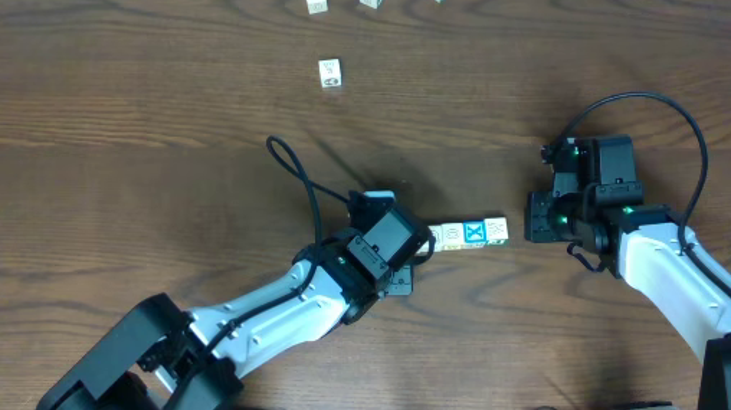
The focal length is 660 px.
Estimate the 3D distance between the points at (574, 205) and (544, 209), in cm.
5.1
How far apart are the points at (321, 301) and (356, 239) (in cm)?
11.6
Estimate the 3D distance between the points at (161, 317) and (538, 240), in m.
0.500
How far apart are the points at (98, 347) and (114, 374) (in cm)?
2.2
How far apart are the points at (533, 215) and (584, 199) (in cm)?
6.9
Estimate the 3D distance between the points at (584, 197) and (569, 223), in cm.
3.6
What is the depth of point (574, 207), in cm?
76.7
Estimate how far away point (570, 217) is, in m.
0.764
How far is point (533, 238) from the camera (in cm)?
80.9
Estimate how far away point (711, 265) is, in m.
0.552
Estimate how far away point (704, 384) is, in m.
0.467
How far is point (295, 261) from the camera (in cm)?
65.9
